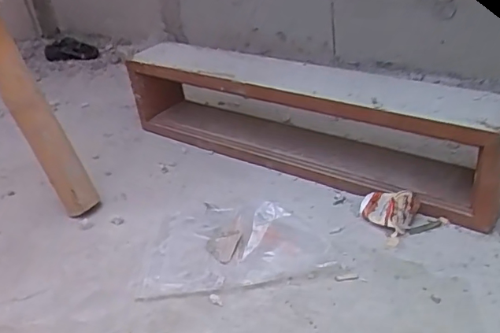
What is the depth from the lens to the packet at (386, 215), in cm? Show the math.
Edges: (359, 209), (418, 209)
Physical span across the line of sight ≈ 10.0 cm
Span in pixels = 418 − 359 = 59 px
Focal length ≈ 520 px
Distance = focal length × physical span ÷ span in pixels = 520 × 10.0 ÷ 59 = 88.1 cm
